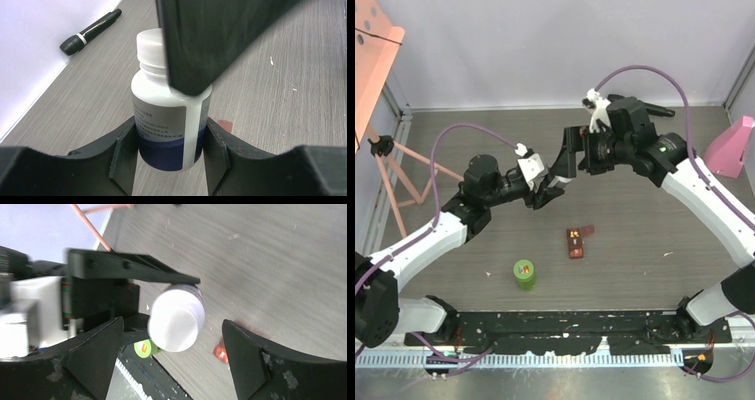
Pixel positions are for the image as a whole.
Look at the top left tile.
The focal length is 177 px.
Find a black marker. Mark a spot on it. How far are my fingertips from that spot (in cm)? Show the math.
Where the fingertips would meet: at (169, 120), depth ~ 14.9 cm
Black marker: at (91, 31), depth ~ 56.1 cm
Ahead = object depth - fingertip depth = 56.1 - 14.9 = 41.2 cm
Right of the fingertips ~ -26.0 cm
Down from the fingertips ~ -23.1 cm
Distance = sqrt(ahead**2 + right**2 + down**2) = sqrt(41.2**2 + (-26.0)**2 + (-23.1)**2) = 53.9 cm
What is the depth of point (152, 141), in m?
0.11
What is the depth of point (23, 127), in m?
0.44
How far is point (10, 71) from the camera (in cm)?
43.7
